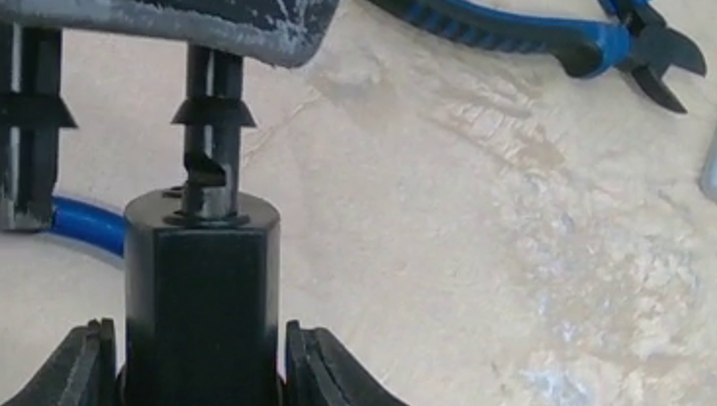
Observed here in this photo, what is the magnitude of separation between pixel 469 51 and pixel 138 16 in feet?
0.827

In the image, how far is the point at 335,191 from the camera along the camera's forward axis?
30.0 centimetres

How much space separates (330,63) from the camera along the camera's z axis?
30.5cm

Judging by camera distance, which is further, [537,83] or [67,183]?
[537,83]

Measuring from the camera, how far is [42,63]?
98 millimetres

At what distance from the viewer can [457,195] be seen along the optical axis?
321 mm

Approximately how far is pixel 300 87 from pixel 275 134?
0.066 feet

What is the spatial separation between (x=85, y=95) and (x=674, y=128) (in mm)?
241

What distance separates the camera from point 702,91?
38.1 centimetres

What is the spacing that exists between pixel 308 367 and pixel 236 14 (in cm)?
5.5

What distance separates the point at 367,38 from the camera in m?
0.314

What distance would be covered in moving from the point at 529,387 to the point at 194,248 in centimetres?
22.9

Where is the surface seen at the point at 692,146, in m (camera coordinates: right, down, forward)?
(0.135, -0.024, 0.375)

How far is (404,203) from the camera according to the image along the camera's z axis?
311mm

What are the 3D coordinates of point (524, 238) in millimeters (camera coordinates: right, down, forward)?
(60, 13, 332)

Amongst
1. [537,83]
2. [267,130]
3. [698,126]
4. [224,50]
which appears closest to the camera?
[224,50]

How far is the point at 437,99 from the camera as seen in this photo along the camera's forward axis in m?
0.323

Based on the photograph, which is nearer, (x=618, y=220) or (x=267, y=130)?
(x=267, y=130)

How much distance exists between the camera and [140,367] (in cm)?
12.1

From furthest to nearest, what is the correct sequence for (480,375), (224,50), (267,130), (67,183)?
(480,375) → (267,130) → (67,183) → (224,50)

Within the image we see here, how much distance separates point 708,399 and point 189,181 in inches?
11.60

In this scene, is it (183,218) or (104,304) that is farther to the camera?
(104,304)

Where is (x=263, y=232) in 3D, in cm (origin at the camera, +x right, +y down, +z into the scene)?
(-1.4, 0.4, 12.2)
